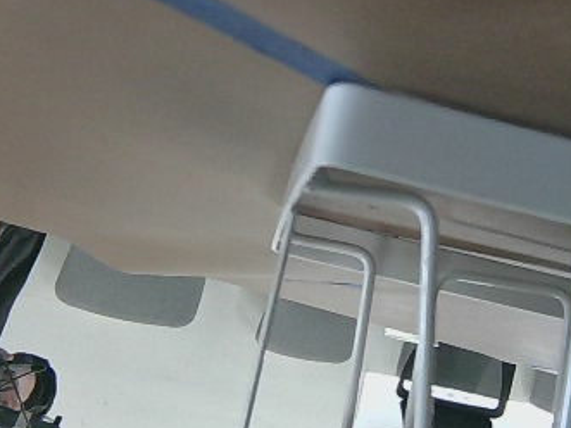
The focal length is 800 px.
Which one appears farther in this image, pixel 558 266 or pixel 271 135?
pixel 558 266

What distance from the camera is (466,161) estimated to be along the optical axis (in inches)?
5.22

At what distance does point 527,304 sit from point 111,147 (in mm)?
140

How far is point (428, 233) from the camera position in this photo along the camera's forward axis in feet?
0.517

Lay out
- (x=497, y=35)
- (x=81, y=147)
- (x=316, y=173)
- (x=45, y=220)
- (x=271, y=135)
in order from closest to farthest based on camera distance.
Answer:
(x=497, y=35) < (x=316, y=173) < (x=271, y=135) < (x=81, y=147) < (x=45, y=220)

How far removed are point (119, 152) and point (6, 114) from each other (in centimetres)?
3.1

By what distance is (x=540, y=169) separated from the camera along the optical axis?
13.3 centimetres

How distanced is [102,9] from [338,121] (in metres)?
0.041

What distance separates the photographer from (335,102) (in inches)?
5.29

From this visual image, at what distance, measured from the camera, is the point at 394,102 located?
0.437 ft

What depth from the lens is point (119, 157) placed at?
23.9 cm

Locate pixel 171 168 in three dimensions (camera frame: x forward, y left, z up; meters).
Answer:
(0.237, 0.033, 0.013)

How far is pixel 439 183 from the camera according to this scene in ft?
0.432

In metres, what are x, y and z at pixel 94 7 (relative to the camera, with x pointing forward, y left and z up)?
(0.130, 0.030, 0.032)

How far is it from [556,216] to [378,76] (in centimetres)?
3.8

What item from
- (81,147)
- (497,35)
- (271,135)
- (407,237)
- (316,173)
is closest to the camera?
(497,35)

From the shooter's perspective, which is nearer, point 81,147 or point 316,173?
point 316,173

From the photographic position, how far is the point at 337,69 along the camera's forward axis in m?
0.131

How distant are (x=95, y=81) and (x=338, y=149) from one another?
2.51 inches

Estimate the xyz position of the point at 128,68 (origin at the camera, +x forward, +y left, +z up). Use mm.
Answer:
(156, 30, 28)

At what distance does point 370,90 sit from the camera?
13.3cm
